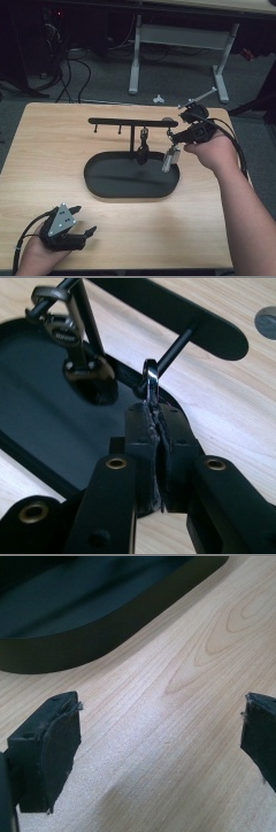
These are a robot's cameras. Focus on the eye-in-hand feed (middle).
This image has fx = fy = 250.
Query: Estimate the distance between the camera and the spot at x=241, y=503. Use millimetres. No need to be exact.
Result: 58
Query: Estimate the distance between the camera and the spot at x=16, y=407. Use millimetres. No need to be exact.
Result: 306
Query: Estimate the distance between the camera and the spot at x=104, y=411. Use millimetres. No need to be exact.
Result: 300
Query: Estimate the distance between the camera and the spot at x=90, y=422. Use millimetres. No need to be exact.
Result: 298
